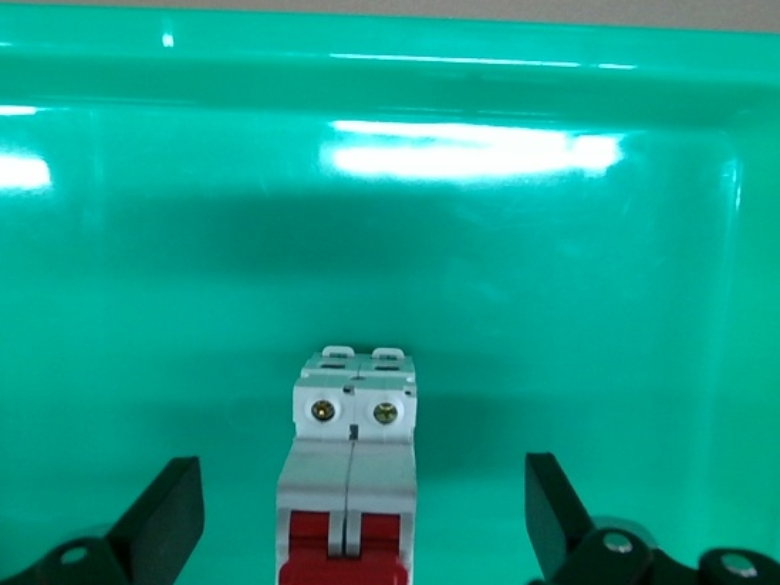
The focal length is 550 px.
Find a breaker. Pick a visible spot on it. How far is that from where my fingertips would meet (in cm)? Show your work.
Where the fingertips would meet: at (363, 464), depth ≈ 16.4 cm
Breaker: at (353, 476), depth ≈ 14.4 cm
Ahead = object depth - fingertip depth = 14.4 - 16.4 = -2.0 cm
Right of the fingertips ≈ -0.1 cm
Down from the fingertips ≈ -0.4 cm
Straight-line distance = sqrt(ahead^2 + right^2 + down^2) = sqrt((-2.0)^2 + (-0.1)^2 + (-0.4)^2) = 2.0 cm
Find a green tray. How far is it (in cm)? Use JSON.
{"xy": [738, 348], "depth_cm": 19.2}
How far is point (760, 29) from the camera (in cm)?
18.5
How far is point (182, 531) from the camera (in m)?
0.136
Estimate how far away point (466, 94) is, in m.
0.174
